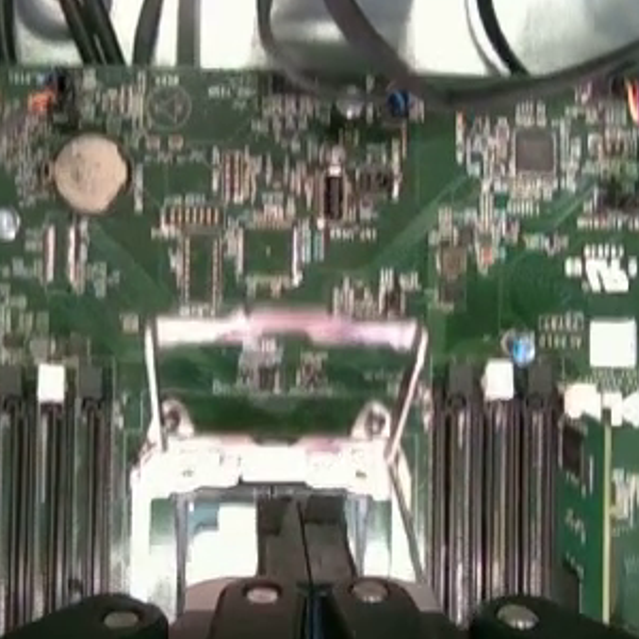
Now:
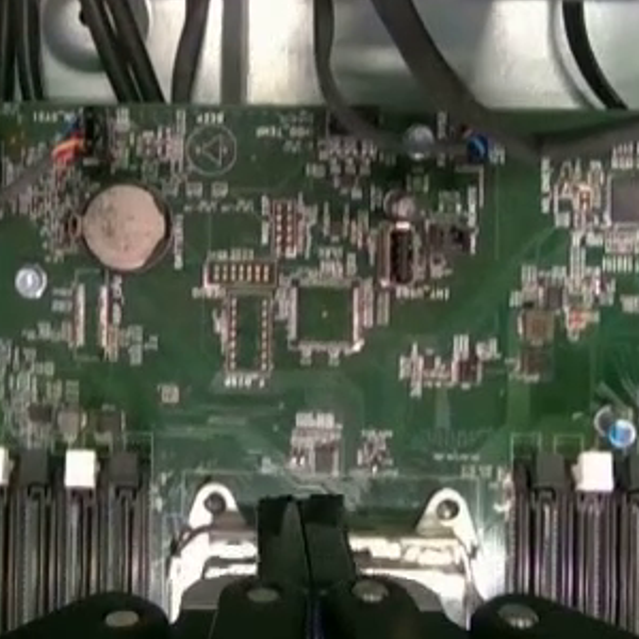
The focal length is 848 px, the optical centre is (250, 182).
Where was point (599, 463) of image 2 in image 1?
[502, 371]
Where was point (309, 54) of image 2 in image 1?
[254, 25]
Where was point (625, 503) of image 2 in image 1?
[525, 409]
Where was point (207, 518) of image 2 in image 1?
[163, 432]
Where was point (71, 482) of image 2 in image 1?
[42, 396]
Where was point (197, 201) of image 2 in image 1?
[155, 152]
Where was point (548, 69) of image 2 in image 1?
[464, 42]
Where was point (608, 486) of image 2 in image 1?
[510, 393]
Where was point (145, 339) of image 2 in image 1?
[109, 274]
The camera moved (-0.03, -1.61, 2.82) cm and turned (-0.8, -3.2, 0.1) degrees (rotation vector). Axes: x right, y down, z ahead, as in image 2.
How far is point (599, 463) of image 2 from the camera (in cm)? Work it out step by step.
Same point in image 1: (502, 371)
Lens distortion: small
With the camera's turn undone = (502, 371) rotated by (0.8, 3.2, -0.1) degrees = (554, 361)
Disparity in y = 361 − 463 = -102 px
Pixels from centre = 361 − 182 = 179 px
Depth = (focal length × move down − pixels from centre × move ahead) ÷ disparity = (848 × (-1.61) − 179 × 2.82) ÷ (-102) = (-1365.28 − 504.78) ÷ (-102) = -1870.06 ÷ (-102) = 18.3 cm
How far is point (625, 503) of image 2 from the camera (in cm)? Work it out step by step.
Same point in image 1: (525, 409)
Lens distortion: small
With the camera's turn undone = (525, 409) rotated by (0.8, 3.2, -0.1) degrees = (578, 400)
Disparity in y = 400 − 503 = -103 px
Pixels from centre = 400 − 182 = 218 px
Depth = (focal length × move down − pixels from centre × move ahead) ÷ disparity = (848 × (-1.61) − 218 × 2.82) ÷ (-103) = (-1365.28 − 614.76) ÷ (-103) = -1980.04 ÷ (-103) = 19.2 cm
